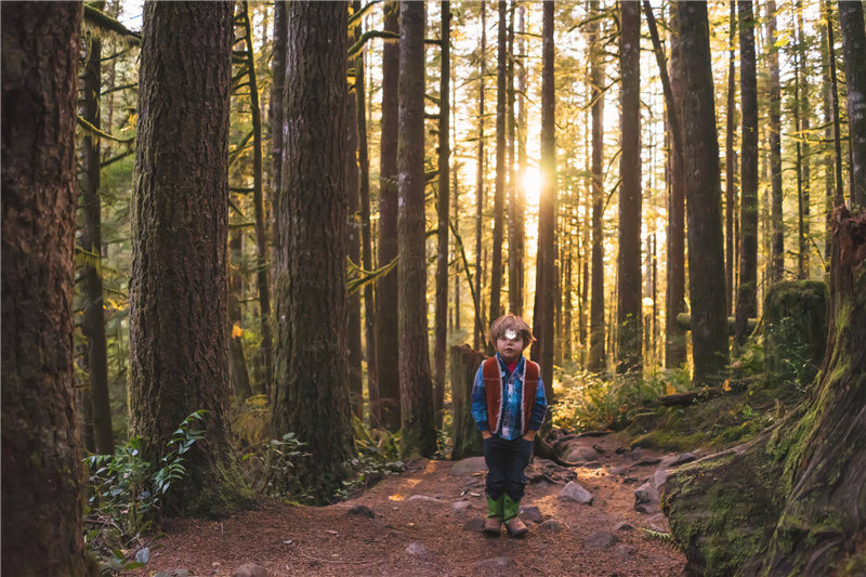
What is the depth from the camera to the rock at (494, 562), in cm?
469.1
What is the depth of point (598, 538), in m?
5.188
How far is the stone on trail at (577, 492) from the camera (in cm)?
702.3
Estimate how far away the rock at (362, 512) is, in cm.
568.0
